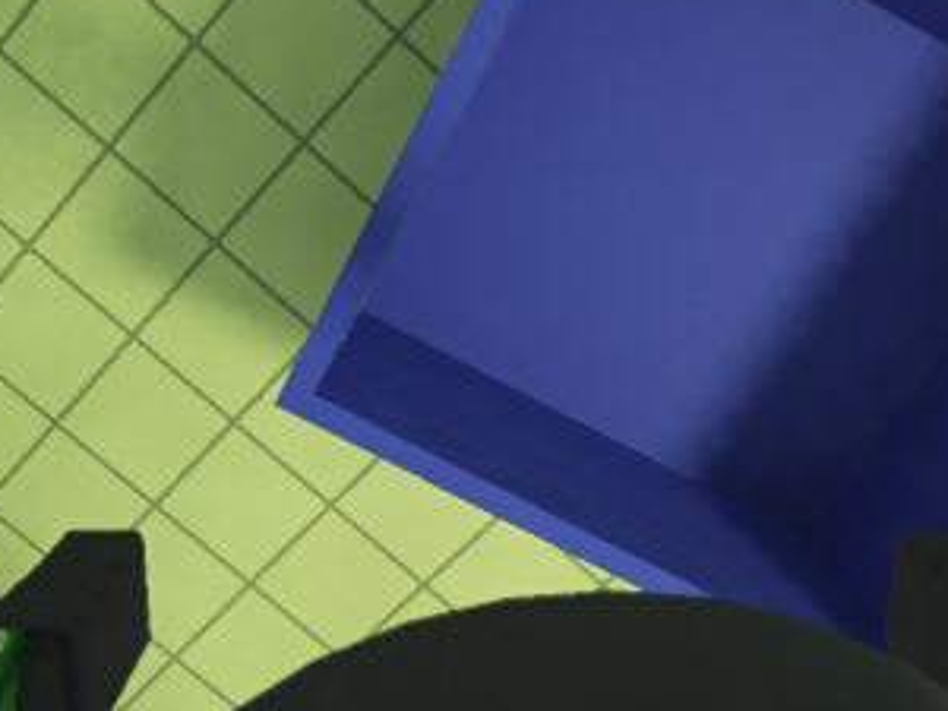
<question>Report the depth value at the bin seen at x=788, y=216.
(a) 23.2 centimeters
(b) 32.5 centimeters</question>
<answer>(a)</answer>
<question>need to line up on the bin seen at x=788, y=216, how much each way
(a) left 8.4 centimeters / up 3.2 centimeters
(b) left 8.4 centimeters / down 3.2 centimeters
(c) right 8.4 centimeters / down 3.2 centimeters
(d) right 8.4 centimeters / up 3.2 centimeters</question>
<answer>(d)</answer>
